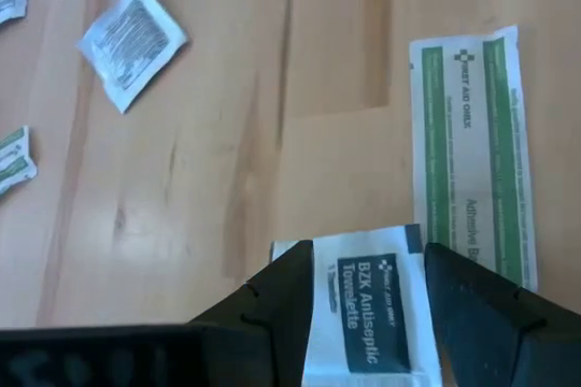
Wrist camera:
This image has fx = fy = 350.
Suppose a toy car drives from the green-and-white strip at (471, 171) straight to the photo's left side. Does it have to cross the middle of the photo? yes
Put a dot at the midpoint of the white packet at (131, 41) and the green-and-white strip at (471, 171): is the white packet at (131, 41) to the dot's left or right? left
Would nudging the camera leftward bring the green strip at (507, 241) closer to the middle of the view? no
Tap the white packet at (131, 41) on its side nearest the green strip at (507, 241). Does it scoot left or right as the camera sees it? left
